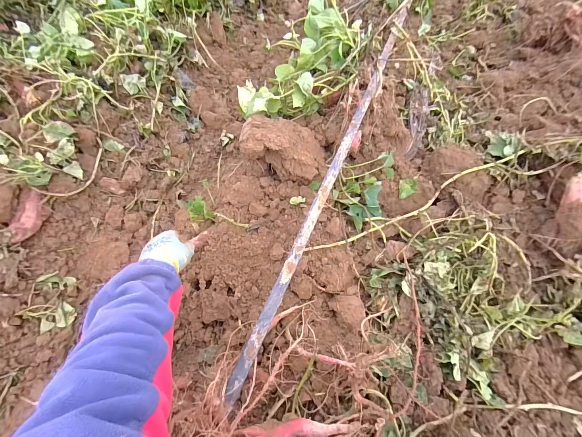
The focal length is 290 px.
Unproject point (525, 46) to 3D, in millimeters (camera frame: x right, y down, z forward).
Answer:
(987, -723, 1216)

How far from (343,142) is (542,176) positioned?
22.24 inches

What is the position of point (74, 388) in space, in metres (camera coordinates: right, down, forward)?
(-0.179, 0.140, 0.238)

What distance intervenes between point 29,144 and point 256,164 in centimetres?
68.7

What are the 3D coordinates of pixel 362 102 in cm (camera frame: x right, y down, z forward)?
(18.1, -29.3, 73.2)

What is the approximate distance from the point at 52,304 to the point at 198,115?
79.3 centimetres

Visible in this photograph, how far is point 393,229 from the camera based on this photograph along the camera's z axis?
2.353 ft

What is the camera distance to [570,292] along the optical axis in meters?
0.623

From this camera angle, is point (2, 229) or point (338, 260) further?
point (2, 229)

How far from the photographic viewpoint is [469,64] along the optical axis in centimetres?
121.1

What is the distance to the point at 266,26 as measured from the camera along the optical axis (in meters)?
1.544

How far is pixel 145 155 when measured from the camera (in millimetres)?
1024

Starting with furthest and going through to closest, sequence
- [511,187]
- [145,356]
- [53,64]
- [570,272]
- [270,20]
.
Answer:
[270,20], [53,64], [511,187], [570,272], [145,356]

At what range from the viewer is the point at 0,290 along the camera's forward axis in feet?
2.462

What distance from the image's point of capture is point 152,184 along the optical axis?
3.320ft

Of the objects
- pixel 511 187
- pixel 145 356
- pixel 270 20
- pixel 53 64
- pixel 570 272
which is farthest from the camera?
pixel 270 20

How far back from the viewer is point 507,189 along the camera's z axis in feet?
2.542

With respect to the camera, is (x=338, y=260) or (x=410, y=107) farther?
(x=410, y=107)

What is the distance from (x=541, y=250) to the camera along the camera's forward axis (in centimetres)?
70.8

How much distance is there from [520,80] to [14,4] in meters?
2.097

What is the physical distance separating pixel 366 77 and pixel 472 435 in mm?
791

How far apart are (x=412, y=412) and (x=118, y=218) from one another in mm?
940

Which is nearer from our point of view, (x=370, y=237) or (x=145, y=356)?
(x=145, y=356)
